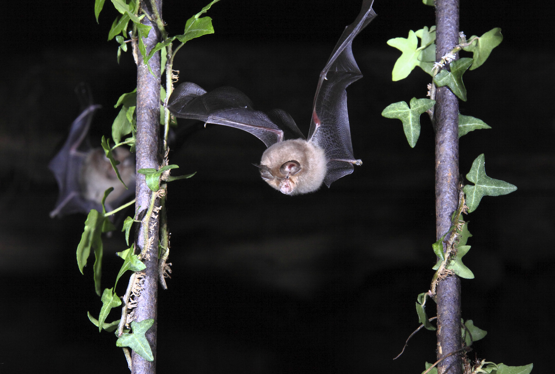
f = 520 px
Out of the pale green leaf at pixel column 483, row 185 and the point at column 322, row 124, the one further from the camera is the point at column 322, row 124.
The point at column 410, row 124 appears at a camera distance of 374 millimeters.
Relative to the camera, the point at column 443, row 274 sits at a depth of 355 millimeters.
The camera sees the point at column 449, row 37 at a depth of 380 millimeters.
